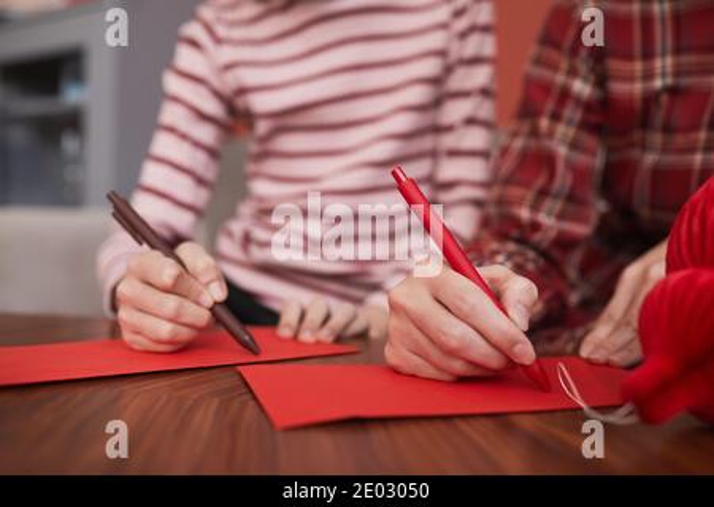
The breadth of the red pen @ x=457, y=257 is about 1 centimetre.
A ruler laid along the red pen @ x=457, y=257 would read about 13 centimetres.
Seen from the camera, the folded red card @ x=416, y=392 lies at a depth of 52 centimetres.
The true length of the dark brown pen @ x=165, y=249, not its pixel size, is 13 centimetres.
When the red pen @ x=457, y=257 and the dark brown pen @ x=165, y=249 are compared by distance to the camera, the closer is the red pen.
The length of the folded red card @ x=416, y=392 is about 18 centimetres.
